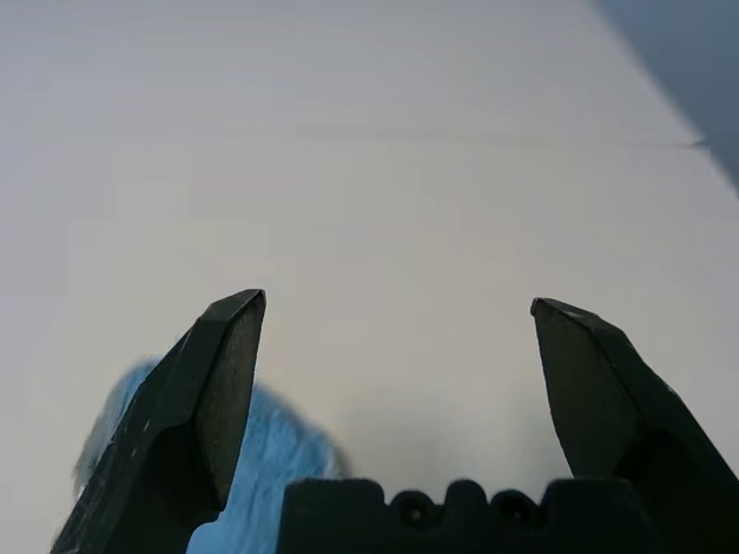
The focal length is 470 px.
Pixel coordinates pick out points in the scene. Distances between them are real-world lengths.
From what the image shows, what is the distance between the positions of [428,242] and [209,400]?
22.7 centimetres

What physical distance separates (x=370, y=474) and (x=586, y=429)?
0.132 m

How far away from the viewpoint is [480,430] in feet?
0.723

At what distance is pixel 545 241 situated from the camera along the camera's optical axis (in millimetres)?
296

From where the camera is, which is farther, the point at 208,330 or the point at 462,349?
the point at 462,349

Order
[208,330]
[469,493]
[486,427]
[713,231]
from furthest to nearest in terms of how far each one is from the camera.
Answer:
[713,231]
[486,427]
[208,330]
[469,493]

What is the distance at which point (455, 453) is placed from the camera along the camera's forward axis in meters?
0.214

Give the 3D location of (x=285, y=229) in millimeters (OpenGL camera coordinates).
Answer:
(-53, 30, -292)

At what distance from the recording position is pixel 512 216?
308 millimetres

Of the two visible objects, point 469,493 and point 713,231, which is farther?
point 713,231

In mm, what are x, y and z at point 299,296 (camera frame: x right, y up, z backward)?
(-39, -11, -261)

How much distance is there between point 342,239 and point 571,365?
0.200 m

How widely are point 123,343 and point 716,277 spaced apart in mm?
345

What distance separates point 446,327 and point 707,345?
0.464 ft

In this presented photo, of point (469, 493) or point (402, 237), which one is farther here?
point (402, 237)

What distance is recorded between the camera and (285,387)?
22.7 centimetres

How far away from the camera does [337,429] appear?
217 mm

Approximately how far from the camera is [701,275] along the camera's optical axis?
0.932 feet

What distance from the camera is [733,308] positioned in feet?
0.873

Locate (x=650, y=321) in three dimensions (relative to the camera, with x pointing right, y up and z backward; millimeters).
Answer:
(159, -25, -262)

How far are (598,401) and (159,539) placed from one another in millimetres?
81

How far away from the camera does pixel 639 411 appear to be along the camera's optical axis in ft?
0.261

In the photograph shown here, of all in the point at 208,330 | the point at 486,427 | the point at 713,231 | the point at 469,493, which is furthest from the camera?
the point at 713,231
